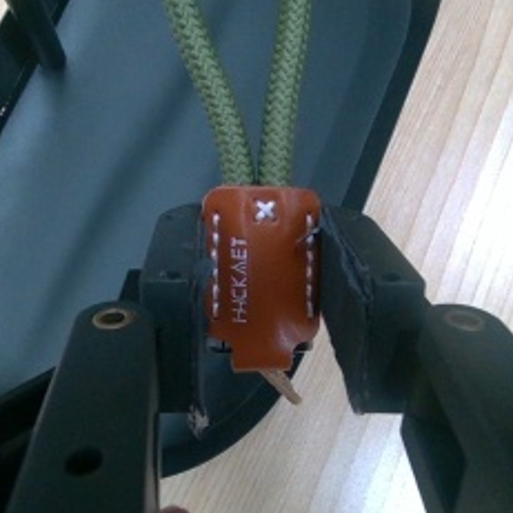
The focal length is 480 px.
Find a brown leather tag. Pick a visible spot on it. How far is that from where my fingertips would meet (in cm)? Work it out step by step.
Where the fingertips would meet: pixel (252, 232), depth ≈ 10.8 cm
Brown leather tag: pixel (260, 218), depth ≈ 10.3 cm
Ahead = object depth - fingertip depth = 10.3 - 10.8 = -0.5 cm
Right of the fingertips ≈ 0.2 cm
Down from the fingertips ≈ -0.3 cm
Straight-line distance = √(ahead² + right² + down²) = √((-0.5)² + 0.2² + (-0.3)²) = 0.6 cm
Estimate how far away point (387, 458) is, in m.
0.210
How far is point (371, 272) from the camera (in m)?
0.082
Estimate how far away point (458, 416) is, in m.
0.063
